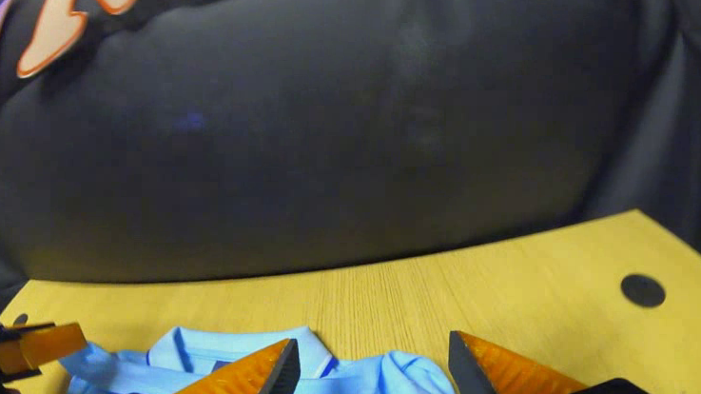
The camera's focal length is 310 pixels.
How far back from pixel (590, 361) is pixel (358, 203) along the optical axis? Use millimetres. No need to be exact. -> Relative to pixel (590, 361), pixel (358, 203) is further back by 139 mm.
Checking: how far is pixel (518, 372) from my camera right now? Use millimetres. No need to be exact. -> By my estimate, pixel (518, 372) is 84 mm from the camera.
Find the depth of pixel (289, 119). Use millimetres. No need to be exact. -> Looking through the camera, pixel (289, 119) is about 233 mm away.
Looking at this photo, what's the depth of pixel (241, 123)? Use millimetres. No need to be exact. -> In camera coordinates, pixel (241, 123) has a depth of 230 mm.
